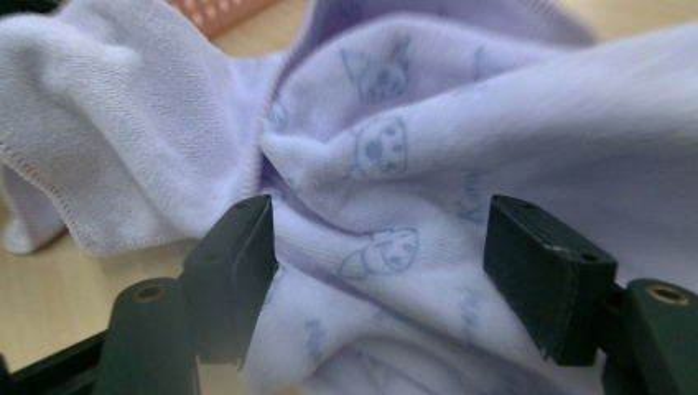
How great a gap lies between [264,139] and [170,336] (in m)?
0.085

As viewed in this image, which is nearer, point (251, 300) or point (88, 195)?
point (251, 300)

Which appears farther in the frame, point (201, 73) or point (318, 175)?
point (201, 73)

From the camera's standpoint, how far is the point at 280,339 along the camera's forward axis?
100 millimetres

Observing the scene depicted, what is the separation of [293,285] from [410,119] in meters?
0.060

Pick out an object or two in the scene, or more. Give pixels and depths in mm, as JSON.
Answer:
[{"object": "towel", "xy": [428, 140], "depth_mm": 88}]

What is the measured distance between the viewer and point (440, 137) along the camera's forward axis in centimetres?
8.6

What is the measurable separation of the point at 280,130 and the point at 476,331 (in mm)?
90

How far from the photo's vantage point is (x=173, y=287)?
0.064 meters

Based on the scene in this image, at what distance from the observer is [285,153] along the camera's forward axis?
0.378 feet

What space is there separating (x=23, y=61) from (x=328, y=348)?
0.140m

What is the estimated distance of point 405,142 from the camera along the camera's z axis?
90 mm

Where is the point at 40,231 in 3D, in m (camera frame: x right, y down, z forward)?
(-0.184, 0.020, 0.212)

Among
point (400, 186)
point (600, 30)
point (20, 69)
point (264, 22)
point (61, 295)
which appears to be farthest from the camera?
point (264, 22)

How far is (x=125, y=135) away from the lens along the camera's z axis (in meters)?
0.130

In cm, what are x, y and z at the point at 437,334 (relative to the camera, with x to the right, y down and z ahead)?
(2.4, 3.6, 9.4)

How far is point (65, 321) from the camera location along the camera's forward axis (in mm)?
180

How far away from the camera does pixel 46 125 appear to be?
0.132 metres
